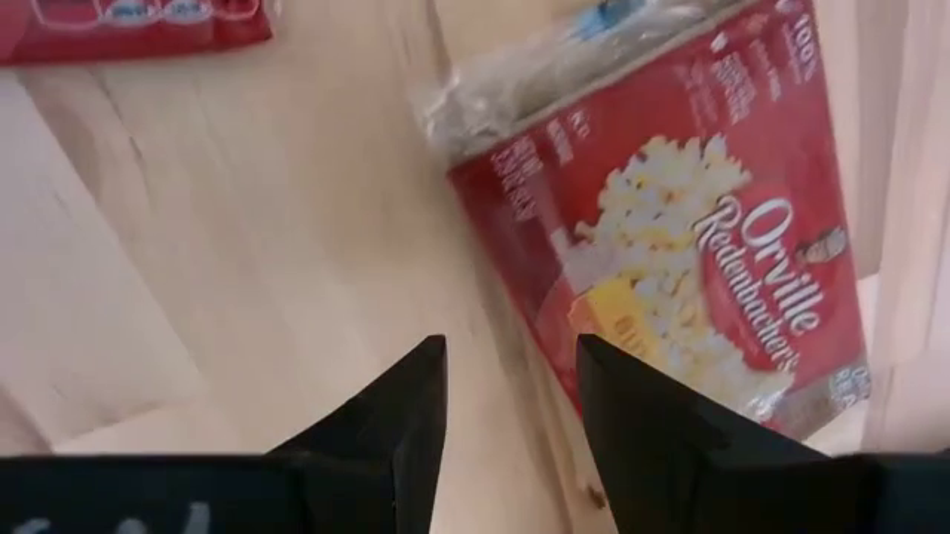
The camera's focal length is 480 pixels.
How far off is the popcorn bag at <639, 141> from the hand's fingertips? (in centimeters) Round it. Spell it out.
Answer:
six centimetres
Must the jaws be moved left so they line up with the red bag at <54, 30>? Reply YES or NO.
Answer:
YES
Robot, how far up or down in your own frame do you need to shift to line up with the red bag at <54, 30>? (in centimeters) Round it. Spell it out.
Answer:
seven centimetres up
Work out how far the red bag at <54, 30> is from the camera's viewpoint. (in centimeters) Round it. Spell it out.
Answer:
ten centimetres
